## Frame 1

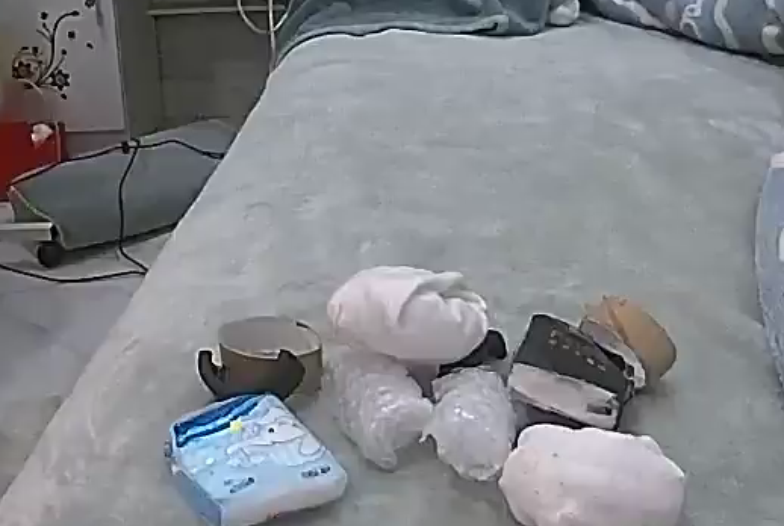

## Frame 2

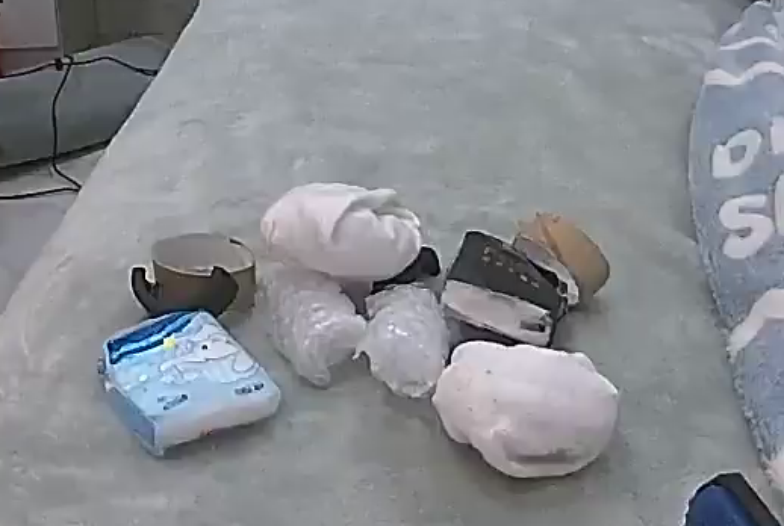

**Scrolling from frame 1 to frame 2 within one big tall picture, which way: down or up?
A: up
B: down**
B: down

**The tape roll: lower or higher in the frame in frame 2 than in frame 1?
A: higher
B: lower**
A: higher

